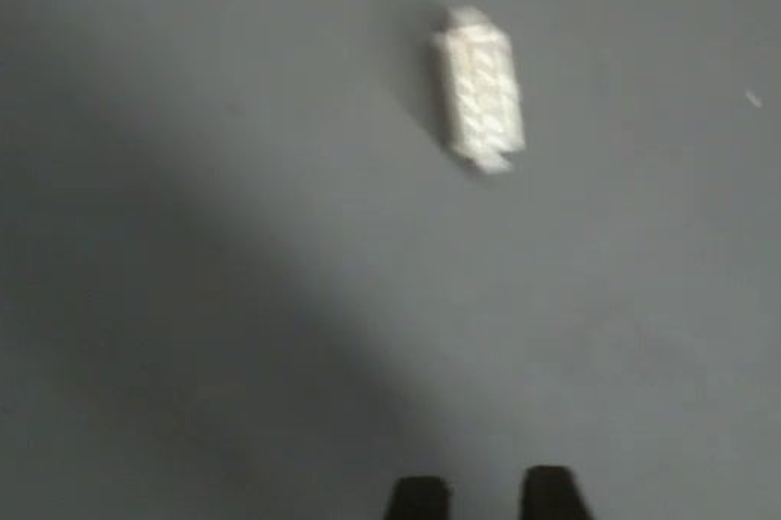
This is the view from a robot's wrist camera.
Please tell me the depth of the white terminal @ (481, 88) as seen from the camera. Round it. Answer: 0.20 m
